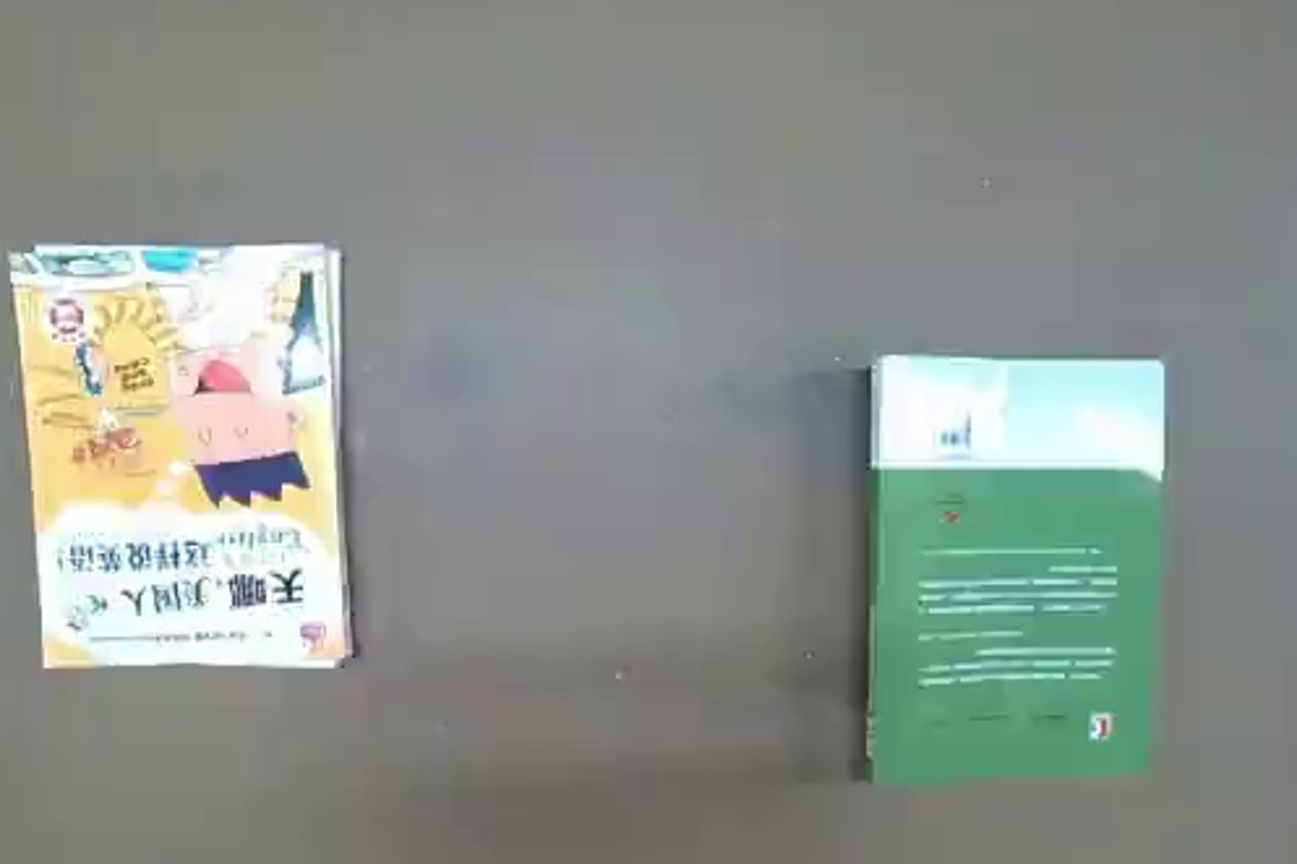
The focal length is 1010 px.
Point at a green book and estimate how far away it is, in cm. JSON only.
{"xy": [1016, 468], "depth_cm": 56.7}
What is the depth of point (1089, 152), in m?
0.56
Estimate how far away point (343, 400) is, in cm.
58.4
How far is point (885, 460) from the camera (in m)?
0.55
